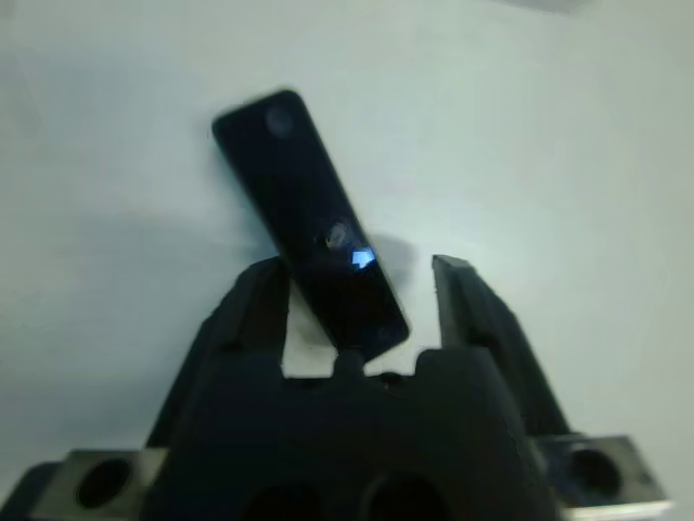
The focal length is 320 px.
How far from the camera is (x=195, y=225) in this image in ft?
0.374

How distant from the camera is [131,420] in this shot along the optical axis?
12.4cm

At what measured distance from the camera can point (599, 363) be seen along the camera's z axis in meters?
0.170

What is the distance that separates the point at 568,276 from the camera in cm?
15.3

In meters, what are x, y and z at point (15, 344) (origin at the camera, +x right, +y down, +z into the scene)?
(-0.121, 0.023, 0.110)

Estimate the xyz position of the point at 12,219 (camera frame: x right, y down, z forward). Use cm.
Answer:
(-11.3, -1.9, 10.1)

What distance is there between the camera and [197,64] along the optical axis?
103 millimetres

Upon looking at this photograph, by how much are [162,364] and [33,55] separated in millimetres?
108

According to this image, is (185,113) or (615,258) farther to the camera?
(615,258)

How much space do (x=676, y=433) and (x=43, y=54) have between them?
35.9cm

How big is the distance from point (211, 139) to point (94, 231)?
0.050m

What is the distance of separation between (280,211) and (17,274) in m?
0.091

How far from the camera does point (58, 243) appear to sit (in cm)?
10.6

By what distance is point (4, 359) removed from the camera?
0.110 m

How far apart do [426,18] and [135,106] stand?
0.342 ft

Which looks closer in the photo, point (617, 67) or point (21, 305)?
point (21, 305)

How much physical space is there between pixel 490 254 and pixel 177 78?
0.134 meters

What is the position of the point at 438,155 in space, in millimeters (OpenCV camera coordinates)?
(32, -48, 126)

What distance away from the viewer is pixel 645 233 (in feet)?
0.514

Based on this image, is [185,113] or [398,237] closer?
[185,113]

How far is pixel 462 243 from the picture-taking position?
0.452ft
